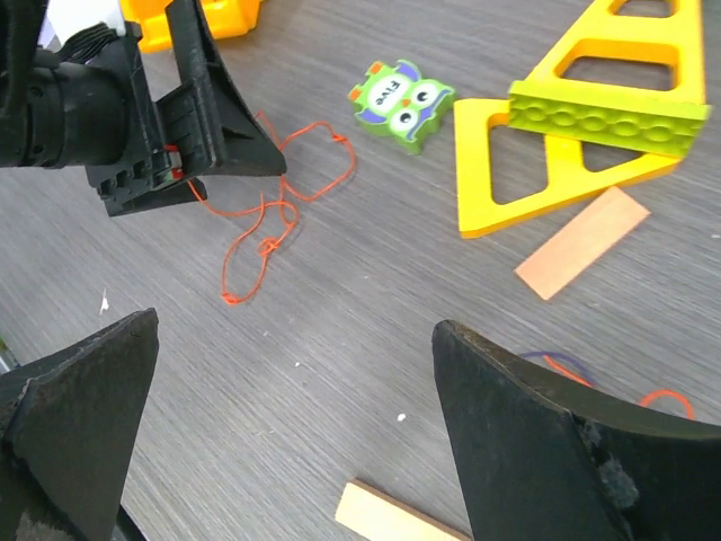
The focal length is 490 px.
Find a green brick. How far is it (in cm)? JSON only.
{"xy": [599, 115], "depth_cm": 26.8}
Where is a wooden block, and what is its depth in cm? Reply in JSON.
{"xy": [613, 213], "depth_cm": 27.9}
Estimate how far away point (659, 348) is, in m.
0.264
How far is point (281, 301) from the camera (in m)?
0.365
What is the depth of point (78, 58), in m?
0.291
